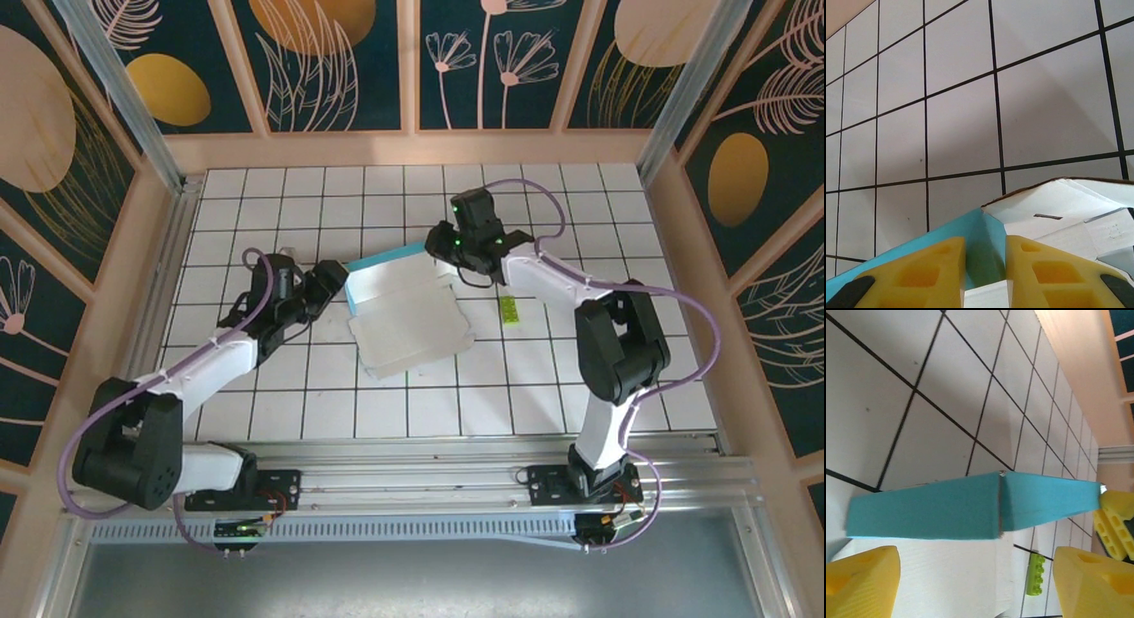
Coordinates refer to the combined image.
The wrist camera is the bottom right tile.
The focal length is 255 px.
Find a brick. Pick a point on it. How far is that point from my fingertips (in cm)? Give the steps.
Where the fingertips would meet: pixel (975, 557), depth ≈ 9.4 cm
Brick: pixel (1036, 574), depth ≈ 40.7 cm
Ahead = object depth - fingertip depth = 40.7 - 9.4 = 31.3 cm
Right of the fingertips ≈ 10.2 cm
Down from the fingertips ≈ 14.2 cm
Straight-line distance = √(ahead² + right² + down²) = √(31.3² + 10.2² + 14.2²) = 35.9 cm
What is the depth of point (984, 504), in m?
0.117
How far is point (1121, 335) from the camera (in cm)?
45.8
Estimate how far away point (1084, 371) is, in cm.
55.3
